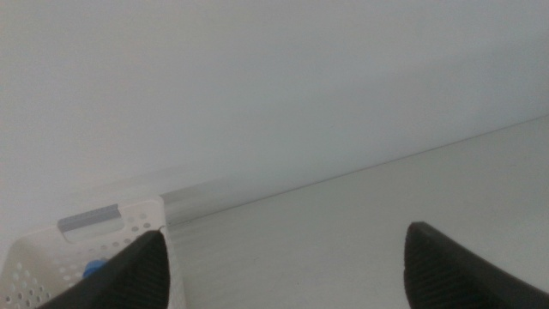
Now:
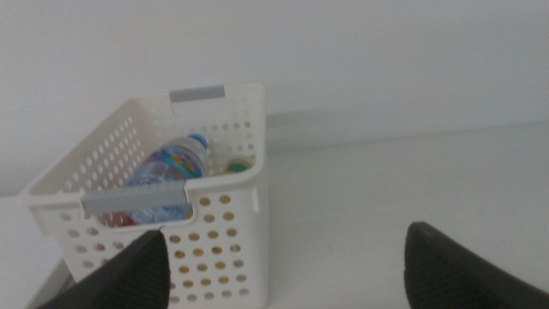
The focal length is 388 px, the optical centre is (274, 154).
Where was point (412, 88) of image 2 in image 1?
[305, 147]
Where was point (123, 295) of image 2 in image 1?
on the gripper
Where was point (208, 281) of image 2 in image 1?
out of view
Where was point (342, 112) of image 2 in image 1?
[244, 176]
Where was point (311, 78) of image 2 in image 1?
[208, 155]
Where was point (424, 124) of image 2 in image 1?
[320, 171]
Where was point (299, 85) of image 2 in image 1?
[197, 162]
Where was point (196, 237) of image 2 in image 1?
out of view
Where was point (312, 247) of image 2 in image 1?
out of view
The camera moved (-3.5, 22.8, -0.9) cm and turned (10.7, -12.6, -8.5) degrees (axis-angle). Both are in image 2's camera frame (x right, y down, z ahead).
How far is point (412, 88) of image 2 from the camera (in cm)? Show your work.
Same point in image 1: (305, 147)
Lens distortion: small
Without the rotation = (305, 147) rotated by (-10.7, 12.6, 8.5) degrees = (390, 233)
Parallax in y = 233 - 88 = 145 px
Pixels from centre = 233 - 154 = 79 px
Depth = (focal length · move down - pixels from centre · move ahead) / parallax = (388 · 22.8 - 79 · (-0.9)) / 145 = (8846.4 - (-71.1)) / 145 = 8917.5 / 145 = 61.5 cm
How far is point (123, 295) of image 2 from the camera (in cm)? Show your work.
Same point in image 1: it moves with the camera, so can't triangulate
Depth by eye ≈ 8.7 cm
